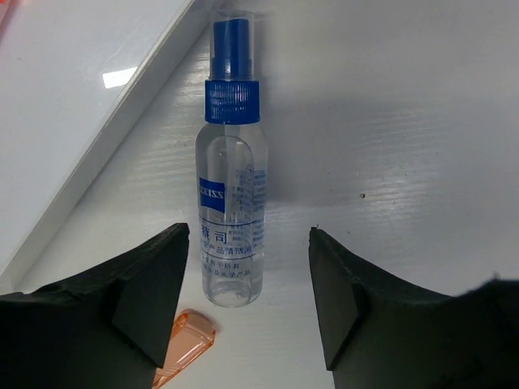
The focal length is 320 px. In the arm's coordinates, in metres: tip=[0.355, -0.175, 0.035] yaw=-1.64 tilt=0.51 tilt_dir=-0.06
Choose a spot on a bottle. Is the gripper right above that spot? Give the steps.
Bottle: at (231, 142)
Going straight down, the gripper lands at: (246, 232)
Gap right in the picture ≈ -0.006 m
Gap up in the picture ≈ 0.044 m
Picture right, in the arm's axes = (cos(yaw), sin(yaw)) = (cos(-1.64), sin(-1.64)) = (-0.069, -0.998)
Picture up, in the arm's axes = (-sin(yaw), cos(yaw)) = (0.998, -0.069)
Move = gap right * picture right + gap up * picture up = -0.006 * (-0.069, -0.998) + 0.044 * (0.998, -0.069) = (0.044, 0.003) m
New position = tip + move = (0.355, -0.175) + (0.044, 0.003) = (0.399, -0.172) m
Length of the move = sqrt(0.044^2 + 0.003^2) = 0.044 m
Lined up (within 0.02 m)? 0.044 >= 0.02, so no
